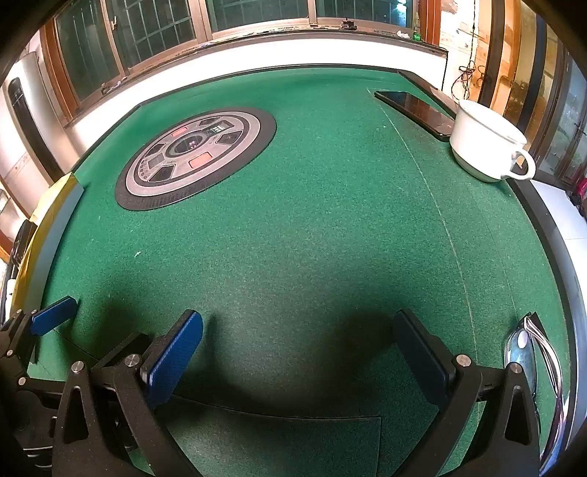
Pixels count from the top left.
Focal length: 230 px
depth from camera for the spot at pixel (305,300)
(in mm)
116 millimetres
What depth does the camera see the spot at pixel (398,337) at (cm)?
9.6 centimetres
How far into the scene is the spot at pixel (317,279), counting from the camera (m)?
0.123 metres
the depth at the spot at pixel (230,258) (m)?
0.137 metres
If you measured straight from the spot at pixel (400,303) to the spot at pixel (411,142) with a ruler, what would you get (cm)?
17.8 centimetres
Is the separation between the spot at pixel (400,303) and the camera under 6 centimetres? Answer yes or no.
No
